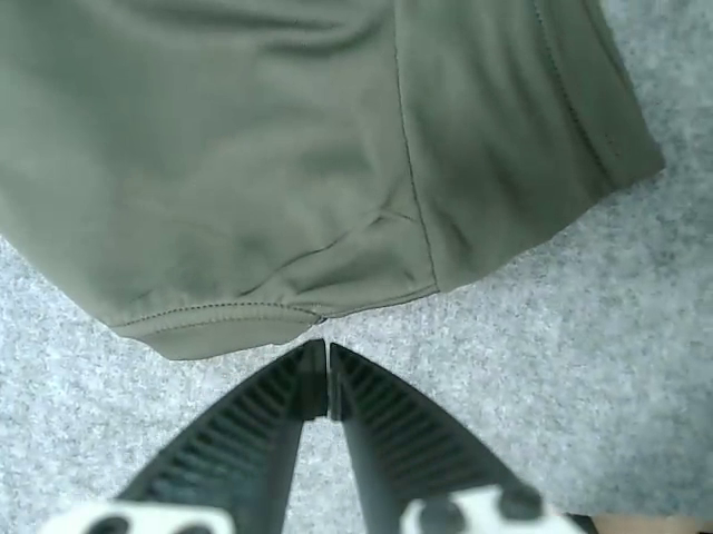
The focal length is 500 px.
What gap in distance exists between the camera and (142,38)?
0.674 feet

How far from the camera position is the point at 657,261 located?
0.187 meters

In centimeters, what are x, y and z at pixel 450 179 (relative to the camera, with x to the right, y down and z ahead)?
(3.6, -3.3, 18.8)

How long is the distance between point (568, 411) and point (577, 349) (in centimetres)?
2.5

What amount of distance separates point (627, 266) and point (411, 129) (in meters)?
0.096

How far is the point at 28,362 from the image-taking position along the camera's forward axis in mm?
247

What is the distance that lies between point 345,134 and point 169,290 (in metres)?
0.093

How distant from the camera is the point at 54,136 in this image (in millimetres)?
194

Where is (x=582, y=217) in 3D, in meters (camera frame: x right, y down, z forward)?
(0.085, -0.019, 0.189)

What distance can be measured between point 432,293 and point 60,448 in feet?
0.666

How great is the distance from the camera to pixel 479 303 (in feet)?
0.659

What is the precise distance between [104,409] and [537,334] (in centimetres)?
20.3

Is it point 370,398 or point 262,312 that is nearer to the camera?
point 370,398

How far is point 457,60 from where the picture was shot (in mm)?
186

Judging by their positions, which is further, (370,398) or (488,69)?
(488,69)

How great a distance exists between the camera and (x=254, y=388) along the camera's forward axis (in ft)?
0.365

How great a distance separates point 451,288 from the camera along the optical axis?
195 mm

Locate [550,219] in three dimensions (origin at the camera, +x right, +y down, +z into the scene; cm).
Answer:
(7.2, -1.7, 18.4)

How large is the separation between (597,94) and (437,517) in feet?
0.529

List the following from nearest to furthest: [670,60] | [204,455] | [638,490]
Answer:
1. [204,455]
2. [670,60]
3. [638,490]

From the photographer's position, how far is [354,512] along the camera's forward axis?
0.747 feet

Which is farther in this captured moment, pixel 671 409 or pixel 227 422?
pixel 671 409

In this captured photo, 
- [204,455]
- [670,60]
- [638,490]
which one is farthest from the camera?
[638,490]
